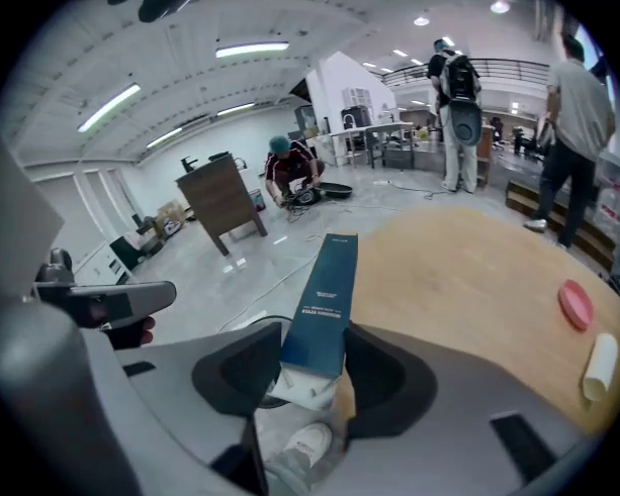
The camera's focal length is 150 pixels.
The surface at (378, 264) lies at roughly 0.22 m from the camera.
The nearer to the camera, of the surface at (263, 147) and the surface at (369, 124), is the surface at (369, 124).
The distance of the surface at (263, 147) from the surface at (369, 124) is about 4.00 m.
The camera sees the surface at (225, 122) at a depth of 4.11 m.
For the surface at (408, 208) versus the surface at (279, 266), closer to the camera is the surface at (279, 266).
The surface at (371, 147) is at a depth of 2.43 m.
